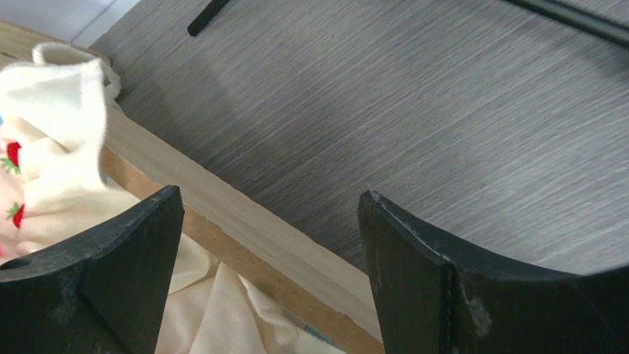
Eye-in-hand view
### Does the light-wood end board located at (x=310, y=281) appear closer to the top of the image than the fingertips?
no

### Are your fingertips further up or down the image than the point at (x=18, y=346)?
up

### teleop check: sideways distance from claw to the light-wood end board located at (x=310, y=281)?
right by 1.7 centimeters

